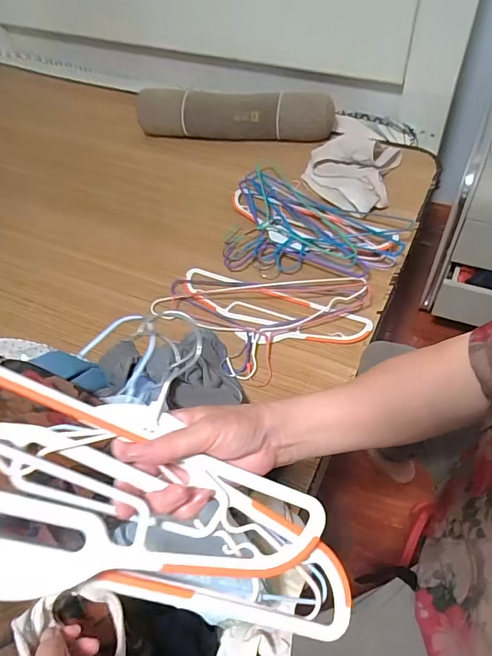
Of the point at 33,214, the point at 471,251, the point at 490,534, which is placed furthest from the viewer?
the point at 33,214

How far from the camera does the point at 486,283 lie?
3.464ft

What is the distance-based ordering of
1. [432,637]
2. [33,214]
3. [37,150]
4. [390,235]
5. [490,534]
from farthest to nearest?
[37,150] > [33,214] > [390,235] > [432,637] > [490,534]

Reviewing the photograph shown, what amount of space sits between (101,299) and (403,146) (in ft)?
2.589

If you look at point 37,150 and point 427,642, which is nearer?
point 427,642

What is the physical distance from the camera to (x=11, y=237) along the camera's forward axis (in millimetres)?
1082

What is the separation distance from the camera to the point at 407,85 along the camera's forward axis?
3.670 feet

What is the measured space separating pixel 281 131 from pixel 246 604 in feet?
3.691

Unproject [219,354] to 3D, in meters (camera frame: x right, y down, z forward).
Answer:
(-0.041, 0.057, 0.760)

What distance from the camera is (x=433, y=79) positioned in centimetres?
113.4

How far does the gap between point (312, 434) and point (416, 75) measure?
1.114m

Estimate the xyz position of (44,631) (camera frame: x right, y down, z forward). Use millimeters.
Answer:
(-168, 258, 333)

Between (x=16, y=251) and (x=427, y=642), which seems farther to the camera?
(x=16, y=251)

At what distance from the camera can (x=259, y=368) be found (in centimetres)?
74.0

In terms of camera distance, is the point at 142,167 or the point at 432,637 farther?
the point at 142,167

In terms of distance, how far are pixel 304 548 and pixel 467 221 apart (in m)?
0.895

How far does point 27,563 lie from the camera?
10.18 inches

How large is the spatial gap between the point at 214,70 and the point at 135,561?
4.379 ft

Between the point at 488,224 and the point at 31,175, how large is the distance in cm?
115.0

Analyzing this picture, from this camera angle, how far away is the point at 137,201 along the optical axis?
1099 millimetres

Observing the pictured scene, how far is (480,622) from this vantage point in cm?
23.8

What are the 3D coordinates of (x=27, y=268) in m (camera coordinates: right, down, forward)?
(-0.467, -0.114, 1.003)

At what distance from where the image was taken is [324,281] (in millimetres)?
818
